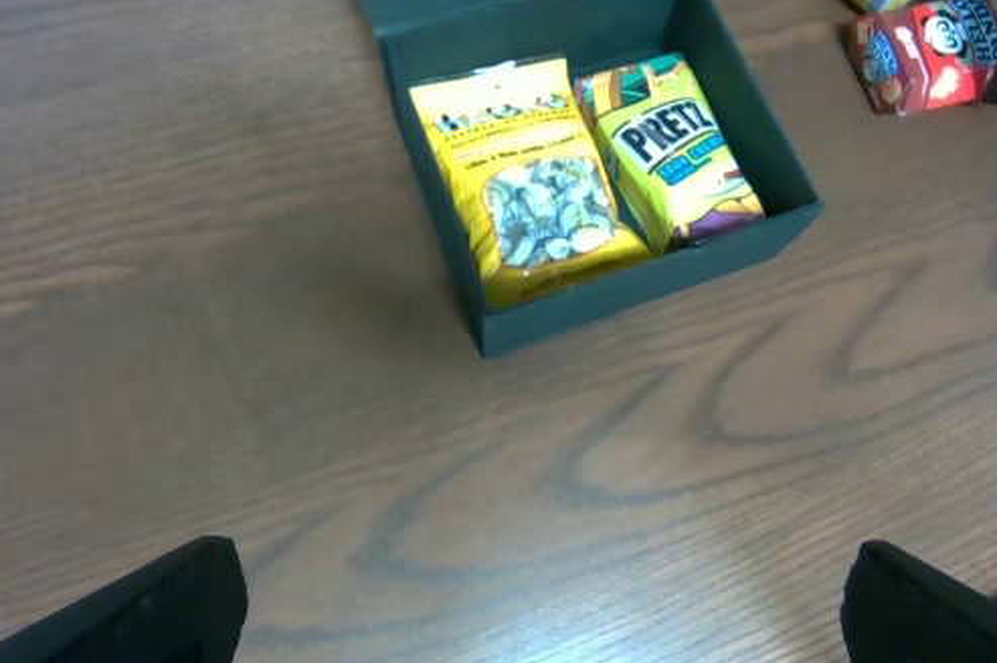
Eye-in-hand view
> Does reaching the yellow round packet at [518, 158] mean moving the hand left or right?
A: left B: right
A: left
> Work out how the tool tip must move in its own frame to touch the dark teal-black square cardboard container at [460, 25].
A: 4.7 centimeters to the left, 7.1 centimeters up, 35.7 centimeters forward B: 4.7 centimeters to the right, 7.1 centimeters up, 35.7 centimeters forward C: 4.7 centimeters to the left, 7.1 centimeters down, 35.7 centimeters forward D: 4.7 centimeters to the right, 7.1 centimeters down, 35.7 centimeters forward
A: 4.7 centimeters to the left, 7.1 centimeters up, 35.7 centimeters forward
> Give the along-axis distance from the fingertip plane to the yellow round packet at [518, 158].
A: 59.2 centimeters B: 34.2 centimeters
B: 34.2 centimeters
